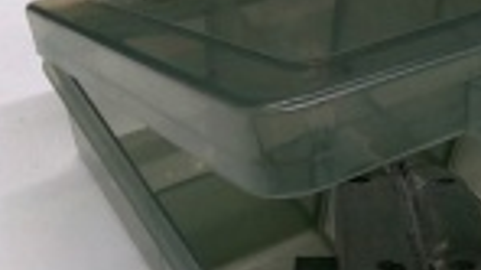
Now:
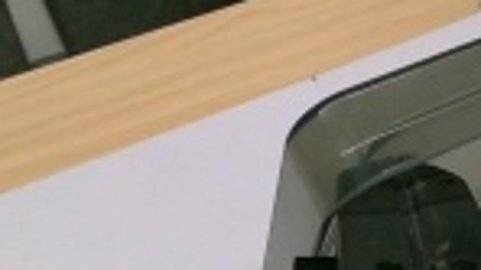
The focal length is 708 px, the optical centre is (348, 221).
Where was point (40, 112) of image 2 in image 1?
out of view
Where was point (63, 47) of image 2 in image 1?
out of view
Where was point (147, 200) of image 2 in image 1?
out of view
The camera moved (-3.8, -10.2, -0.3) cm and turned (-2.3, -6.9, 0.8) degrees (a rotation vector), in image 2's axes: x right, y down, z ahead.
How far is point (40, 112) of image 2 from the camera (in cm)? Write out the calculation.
In image 1: out of view, so can't triangulate
Estimated depth ≈ 35.0 cm
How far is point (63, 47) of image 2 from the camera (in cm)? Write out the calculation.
In image 1: out of view, so can't triangulate
Estimated depth ≈ 130.3 cm
